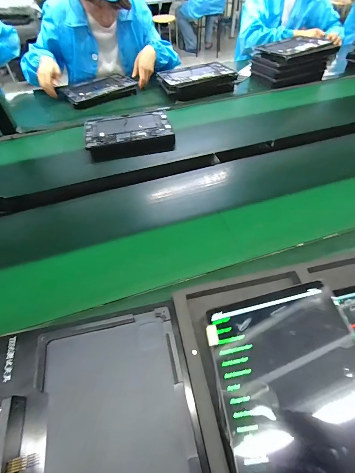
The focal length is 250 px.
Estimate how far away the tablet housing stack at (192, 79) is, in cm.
93.8
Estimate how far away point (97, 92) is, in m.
0.946
